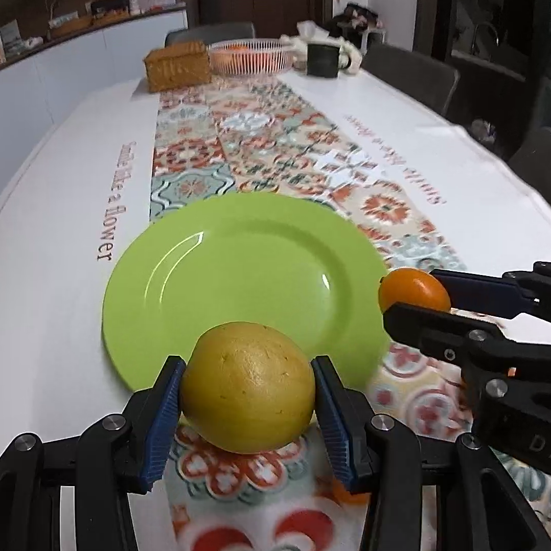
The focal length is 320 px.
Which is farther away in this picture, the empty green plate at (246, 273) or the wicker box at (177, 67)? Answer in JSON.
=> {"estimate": "wicker box"}
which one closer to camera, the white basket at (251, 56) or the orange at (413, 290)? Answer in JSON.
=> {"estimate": "orange"}
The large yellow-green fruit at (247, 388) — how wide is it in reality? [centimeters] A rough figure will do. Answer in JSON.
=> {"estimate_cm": 4}
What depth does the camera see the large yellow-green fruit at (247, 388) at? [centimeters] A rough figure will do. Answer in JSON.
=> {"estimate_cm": 9}
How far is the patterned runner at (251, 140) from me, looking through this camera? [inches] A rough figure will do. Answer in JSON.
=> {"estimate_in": 16}
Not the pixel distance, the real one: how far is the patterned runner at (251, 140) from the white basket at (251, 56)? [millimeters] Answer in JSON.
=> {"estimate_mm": 433}
